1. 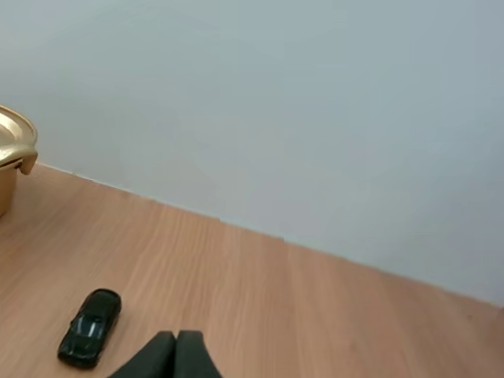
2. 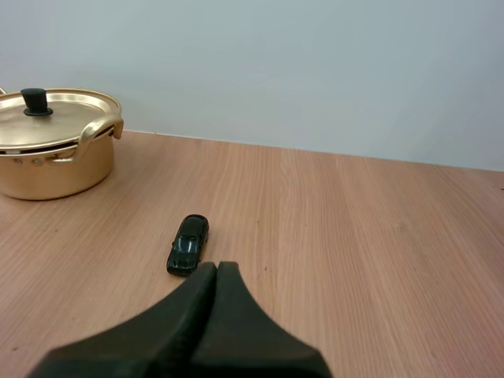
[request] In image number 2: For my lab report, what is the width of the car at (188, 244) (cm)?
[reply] 2.8
